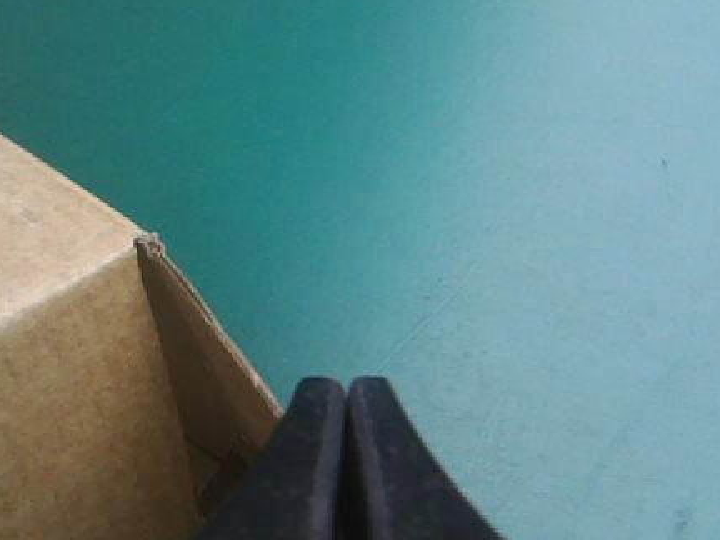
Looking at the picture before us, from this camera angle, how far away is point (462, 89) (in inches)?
15.07

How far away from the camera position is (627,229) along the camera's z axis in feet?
1.135

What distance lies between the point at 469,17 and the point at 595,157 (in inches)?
3.82

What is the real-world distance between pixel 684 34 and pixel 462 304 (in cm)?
17.2

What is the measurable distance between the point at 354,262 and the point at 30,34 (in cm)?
21.5

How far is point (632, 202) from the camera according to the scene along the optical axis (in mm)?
351

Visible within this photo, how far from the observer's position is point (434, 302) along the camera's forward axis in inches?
13.36

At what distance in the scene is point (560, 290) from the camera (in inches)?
13.28

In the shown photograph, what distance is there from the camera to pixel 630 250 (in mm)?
342

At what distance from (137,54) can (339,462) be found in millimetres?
352

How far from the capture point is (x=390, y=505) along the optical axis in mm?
86

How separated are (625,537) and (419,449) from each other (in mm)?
228

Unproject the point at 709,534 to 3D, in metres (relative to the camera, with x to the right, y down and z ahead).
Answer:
(0.120, 0.091, 0.296)

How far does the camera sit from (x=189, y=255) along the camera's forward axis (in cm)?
35.7

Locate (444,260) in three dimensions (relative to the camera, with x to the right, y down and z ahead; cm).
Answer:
(3.5, -0.4, 34.7)

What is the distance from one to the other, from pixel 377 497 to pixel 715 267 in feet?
0.938

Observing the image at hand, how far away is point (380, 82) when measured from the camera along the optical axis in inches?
15.27

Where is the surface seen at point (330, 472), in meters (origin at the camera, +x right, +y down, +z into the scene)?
(-0.003, 0.023, 0.093)
